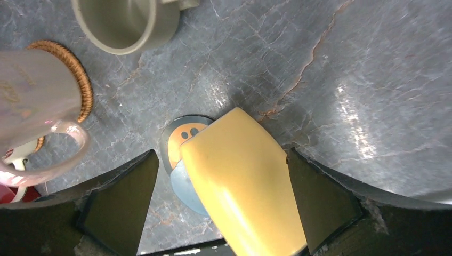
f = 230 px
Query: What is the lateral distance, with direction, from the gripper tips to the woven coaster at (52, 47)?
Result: left: 7.2 inches
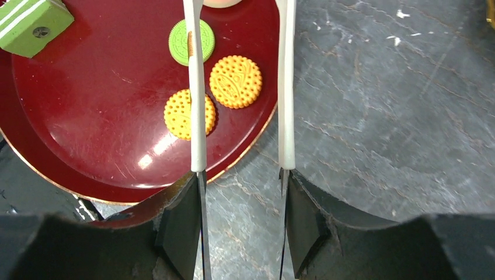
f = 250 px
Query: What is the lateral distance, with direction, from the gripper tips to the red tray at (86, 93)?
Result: left: 6.4 inches
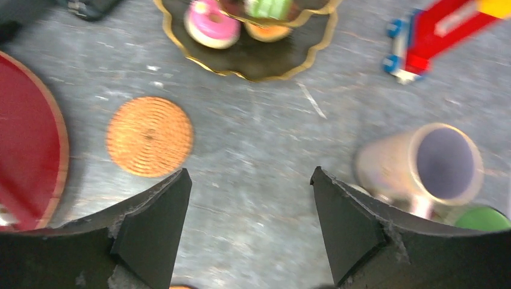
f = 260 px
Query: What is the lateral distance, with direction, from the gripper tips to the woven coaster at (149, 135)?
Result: left: 5.4 inches
